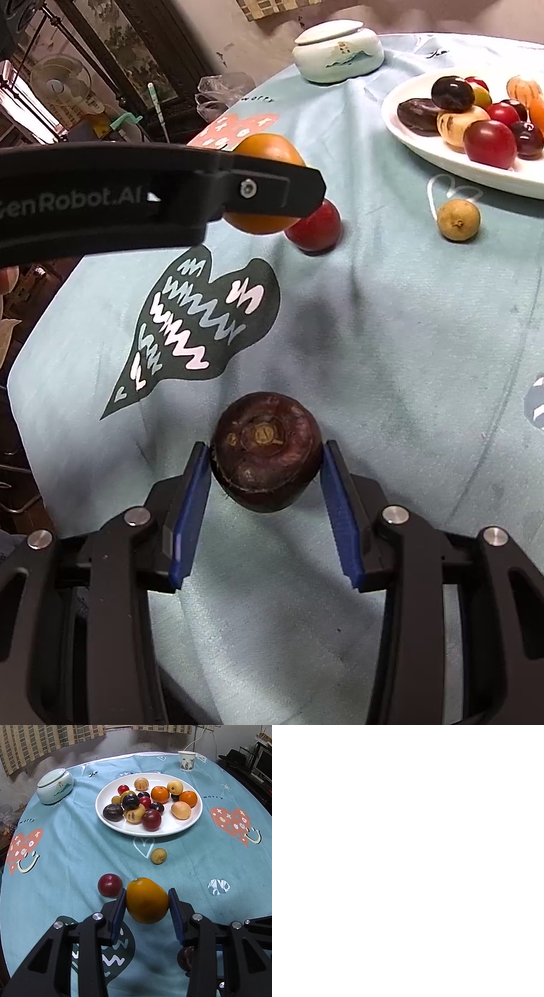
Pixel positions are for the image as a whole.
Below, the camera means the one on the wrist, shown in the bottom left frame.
Compared to 10 mm, is the small tan fruit at <158, 855> wider? Reply YES or NO.
Answer: YES.
Depth comparison between the lidded ceramic jar at <55, 786> and the small tan fruit at <158, 855>: which is farther?
Answer: The lidded ceramic jar.
How much distance lies between the teal patterned cloth at <202, 858> and the orange fruit at <147, 901>, point to point?
Answer: 182 mm.
